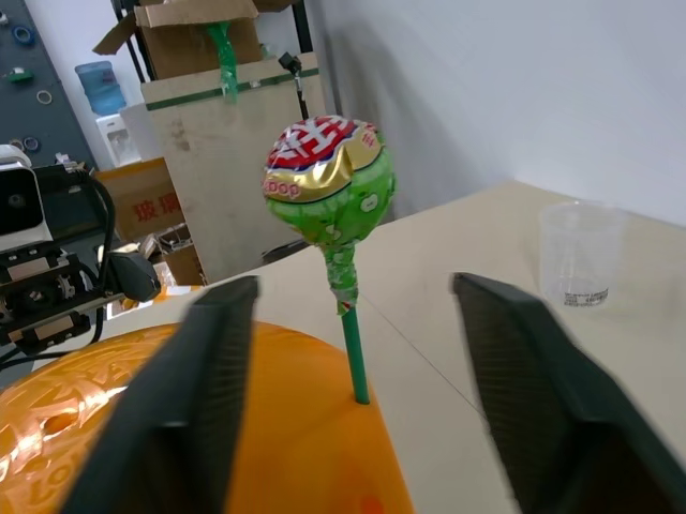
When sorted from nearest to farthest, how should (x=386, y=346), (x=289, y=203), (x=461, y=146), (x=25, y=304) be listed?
(x=289, y=203)
(x=25, y=304)
(x=386, y=346)
(x=461, y=146)

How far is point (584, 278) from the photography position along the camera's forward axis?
416 mm

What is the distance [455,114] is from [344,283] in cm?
85.2

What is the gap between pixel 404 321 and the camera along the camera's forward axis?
45.5 cm

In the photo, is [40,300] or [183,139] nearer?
[40,300]

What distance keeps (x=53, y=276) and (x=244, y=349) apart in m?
0.204

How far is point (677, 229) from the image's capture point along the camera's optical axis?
532 mm

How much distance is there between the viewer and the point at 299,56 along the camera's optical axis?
943 mm

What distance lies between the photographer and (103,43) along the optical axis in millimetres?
919

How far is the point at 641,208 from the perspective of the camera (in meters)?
0.586

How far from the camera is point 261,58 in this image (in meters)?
0.936

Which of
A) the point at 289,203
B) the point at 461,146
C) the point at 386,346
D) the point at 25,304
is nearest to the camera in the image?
the point at 289,203

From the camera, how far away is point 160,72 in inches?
35.09

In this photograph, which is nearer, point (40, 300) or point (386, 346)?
point (40, 300)

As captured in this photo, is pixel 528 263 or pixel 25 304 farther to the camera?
pixel 528 263

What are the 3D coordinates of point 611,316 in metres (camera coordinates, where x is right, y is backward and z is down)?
(0.272, -0.414, 0.060)

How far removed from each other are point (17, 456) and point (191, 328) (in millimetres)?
76

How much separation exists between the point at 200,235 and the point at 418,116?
23.09 inches

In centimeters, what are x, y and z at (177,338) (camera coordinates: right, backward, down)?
(-2.8, -7.4, 1.4)

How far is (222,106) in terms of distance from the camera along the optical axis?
36.67 inches

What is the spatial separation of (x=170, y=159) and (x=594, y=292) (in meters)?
0.854

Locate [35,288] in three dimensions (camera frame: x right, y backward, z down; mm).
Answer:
(-166, -230, 18)

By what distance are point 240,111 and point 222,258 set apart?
0.364 m
